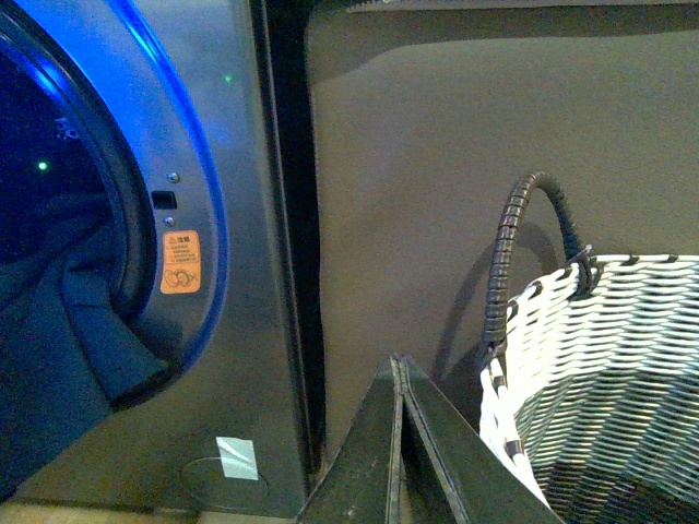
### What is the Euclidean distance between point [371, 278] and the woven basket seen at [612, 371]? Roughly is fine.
It's about 9 inches.

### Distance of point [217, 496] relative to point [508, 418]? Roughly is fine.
approx 19 inches

